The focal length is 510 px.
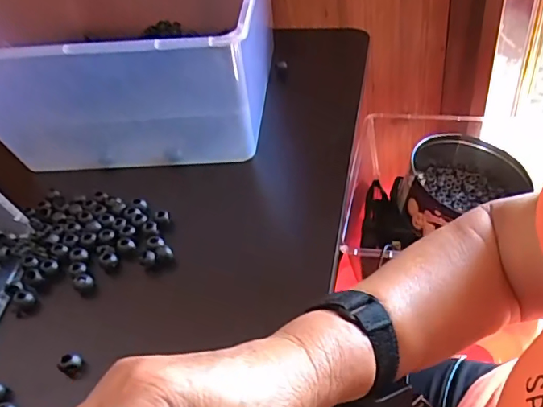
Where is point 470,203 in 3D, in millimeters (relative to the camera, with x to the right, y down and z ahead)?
(310, 1, 753)

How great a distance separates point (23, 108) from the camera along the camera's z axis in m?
0.522

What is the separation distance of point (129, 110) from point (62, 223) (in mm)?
124

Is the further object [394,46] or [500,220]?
[394,46]

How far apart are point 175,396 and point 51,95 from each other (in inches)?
15.00

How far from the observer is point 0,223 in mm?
497

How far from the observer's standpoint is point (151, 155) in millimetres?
570

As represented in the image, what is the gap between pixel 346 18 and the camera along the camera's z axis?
0.820 m

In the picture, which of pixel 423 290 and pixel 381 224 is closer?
pixel 423 290

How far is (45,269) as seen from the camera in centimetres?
47.6

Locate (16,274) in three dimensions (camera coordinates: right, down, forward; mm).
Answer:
(-217, 65, 476)

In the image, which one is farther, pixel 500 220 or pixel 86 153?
pixel 86 153

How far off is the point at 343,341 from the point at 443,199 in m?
0.554

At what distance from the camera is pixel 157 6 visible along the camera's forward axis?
75.2 centimetres

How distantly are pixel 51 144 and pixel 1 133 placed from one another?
0.045 meters

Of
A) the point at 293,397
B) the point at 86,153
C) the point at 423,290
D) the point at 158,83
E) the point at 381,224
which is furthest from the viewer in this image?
the point at 381,224

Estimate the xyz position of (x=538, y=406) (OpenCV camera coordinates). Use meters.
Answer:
(0.123, 0.094, 0.209)

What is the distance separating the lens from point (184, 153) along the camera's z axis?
1.874 ft

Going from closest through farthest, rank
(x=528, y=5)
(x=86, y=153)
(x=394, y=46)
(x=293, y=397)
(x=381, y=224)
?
(x=293, y=397), (x=86, y=153), (x=381, y=224), (x=394, y=46), (x=528, y=5)

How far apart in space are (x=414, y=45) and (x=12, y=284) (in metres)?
0.715

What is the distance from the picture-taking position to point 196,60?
1.510ft

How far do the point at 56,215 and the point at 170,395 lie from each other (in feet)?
1.198

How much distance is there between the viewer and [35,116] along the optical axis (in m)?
0.530
